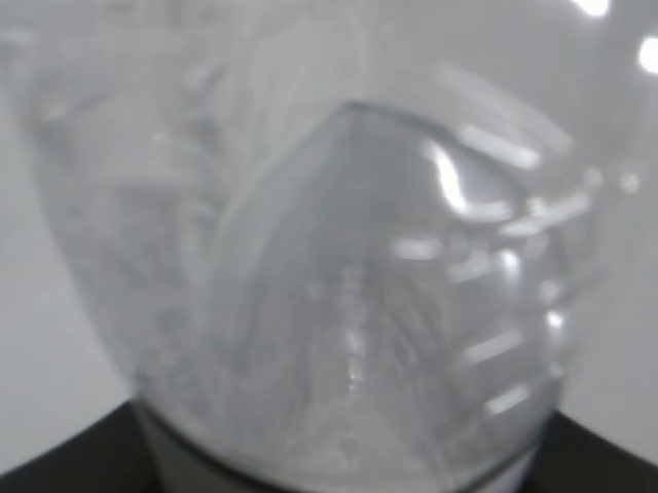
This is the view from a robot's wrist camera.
The spot at pixel (x=3, y=236) sits 337 millimetres from the camera.
The estimated distance from the spot at pixel (x=14, y=180) to the spot at pixel (x=3, y=236) is 40 millimetres.
Judging by eye, the spot at pixel (x=14, y=180) is 349 millimetres from the camera.
